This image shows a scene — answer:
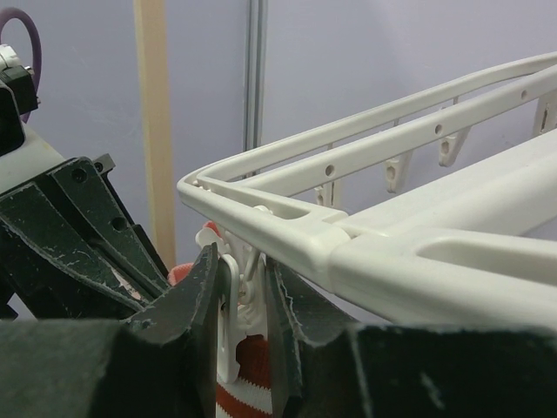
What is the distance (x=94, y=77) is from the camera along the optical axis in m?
0.623

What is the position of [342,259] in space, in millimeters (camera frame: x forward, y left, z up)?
(75, -12, -10)

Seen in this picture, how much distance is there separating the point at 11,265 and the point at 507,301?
197mm

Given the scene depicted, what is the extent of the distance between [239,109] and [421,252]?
0.769 m

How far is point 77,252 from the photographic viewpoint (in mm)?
170

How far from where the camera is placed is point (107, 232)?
181 mm

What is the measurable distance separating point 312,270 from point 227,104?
74.4 cm

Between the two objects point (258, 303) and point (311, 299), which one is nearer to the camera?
point (311, 299)

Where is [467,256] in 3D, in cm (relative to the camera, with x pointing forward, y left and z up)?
(7.0, -3.4, -0.9)

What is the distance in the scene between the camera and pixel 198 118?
0.755 meters

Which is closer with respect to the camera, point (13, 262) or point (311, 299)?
point (311, 299)

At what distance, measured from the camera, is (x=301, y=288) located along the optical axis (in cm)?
9.9

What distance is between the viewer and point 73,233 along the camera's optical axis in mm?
173

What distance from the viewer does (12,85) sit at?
174 mm

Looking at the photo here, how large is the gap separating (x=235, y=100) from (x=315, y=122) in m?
0.210

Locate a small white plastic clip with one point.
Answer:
[230, 322]

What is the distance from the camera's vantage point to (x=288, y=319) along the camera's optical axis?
7.9 centimetres

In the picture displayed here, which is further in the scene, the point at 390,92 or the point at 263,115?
the point at 263,115
